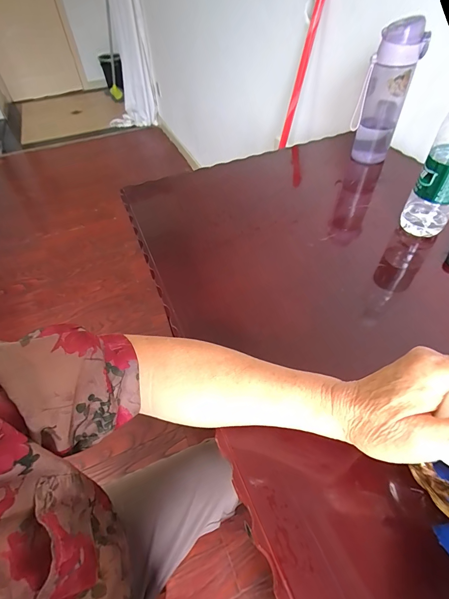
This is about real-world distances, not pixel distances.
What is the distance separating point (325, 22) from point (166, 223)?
2.115ft

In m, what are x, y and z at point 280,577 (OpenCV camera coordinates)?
(0.042, 0.210, 0.232)

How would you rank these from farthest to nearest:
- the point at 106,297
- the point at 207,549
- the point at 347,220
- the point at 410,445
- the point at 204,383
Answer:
the point at 106,297 > the point at 207,549 > the point at 347,220 > the point at 204,383 > the point at 410,445

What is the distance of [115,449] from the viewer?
100.1cm

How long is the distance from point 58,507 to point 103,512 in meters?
0.084

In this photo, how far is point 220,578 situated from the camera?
0.782 metres

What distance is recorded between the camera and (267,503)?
0.858 feet

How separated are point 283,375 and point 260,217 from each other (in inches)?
12.46

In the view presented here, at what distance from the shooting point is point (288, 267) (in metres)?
0.487

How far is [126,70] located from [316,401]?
2.620 metres

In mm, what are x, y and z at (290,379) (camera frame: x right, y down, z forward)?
(56, 67, 261)

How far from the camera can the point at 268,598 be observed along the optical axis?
2.457 ft

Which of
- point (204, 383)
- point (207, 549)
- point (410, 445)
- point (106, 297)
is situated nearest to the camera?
point (410, 445)

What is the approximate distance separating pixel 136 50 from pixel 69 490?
2.336m

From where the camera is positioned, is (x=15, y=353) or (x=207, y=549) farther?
(x=207, y=549)

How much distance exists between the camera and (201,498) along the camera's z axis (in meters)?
0.502

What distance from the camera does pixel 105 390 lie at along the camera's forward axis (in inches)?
10.61

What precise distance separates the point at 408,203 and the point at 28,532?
0.603 m

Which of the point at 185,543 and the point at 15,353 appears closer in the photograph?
the point at 15,353

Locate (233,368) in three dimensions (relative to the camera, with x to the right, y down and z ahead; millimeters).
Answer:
(8, 63, 281)

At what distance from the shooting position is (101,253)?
5.575 feet

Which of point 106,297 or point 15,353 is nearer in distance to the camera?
point 15,353

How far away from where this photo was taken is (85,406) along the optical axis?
0.262 meters
